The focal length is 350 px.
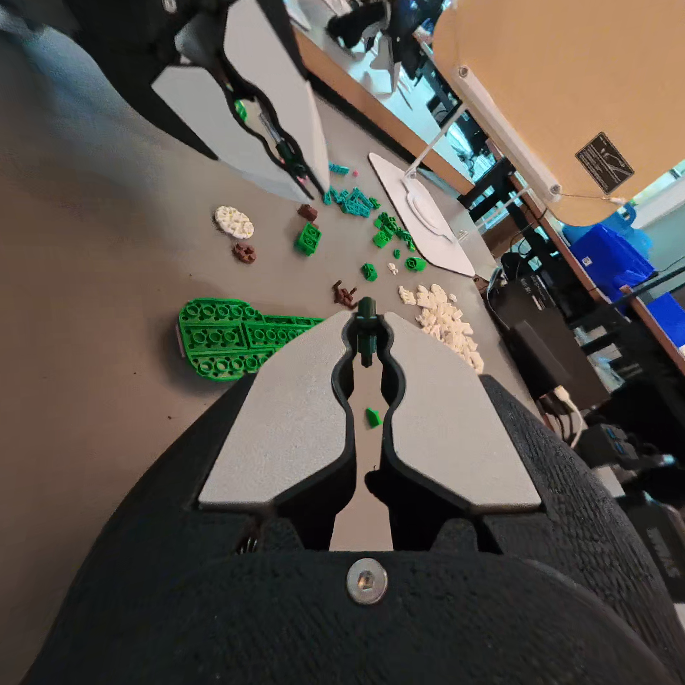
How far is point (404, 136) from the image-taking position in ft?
2.082

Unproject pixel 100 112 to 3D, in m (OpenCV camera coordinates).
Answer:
(-0.158, -0.151, 0.243)

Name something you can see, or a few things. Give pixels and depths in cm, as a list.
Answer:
- grey table (66, 237): 18.5 cm
- big green plate (228, 339): 19.3 cm

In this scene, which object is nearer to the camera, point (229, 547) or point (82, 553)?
point (229, 547)

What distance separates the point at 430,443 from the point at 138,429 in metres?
0.137

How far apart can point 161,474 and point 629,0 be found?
64.1cm

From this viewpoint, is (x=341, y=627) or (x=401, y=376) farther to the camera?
(x=401, y=376)

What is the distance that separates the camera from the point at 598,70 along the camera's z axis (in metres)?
0.402

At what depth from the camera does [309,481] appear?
6.9 centimetres

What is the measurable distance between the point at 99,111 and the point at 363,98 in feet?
1.469

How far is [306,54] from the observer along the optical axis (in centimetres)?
50.1

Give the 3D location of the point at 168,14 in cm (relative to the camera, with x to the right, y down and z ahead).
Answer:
(-7.7, -14.7, 16.3)

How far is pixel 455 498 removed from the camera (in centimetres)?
6.4

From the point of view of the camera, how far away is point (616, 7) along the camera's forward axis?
382 mm

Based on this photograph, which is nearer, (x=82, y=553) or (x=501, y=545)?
(x=501, y=545)

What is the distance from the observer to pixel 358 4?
2.307 feet

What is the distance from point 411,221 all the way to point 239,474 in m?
0.495

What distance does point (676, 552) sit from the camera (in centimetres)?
29.1
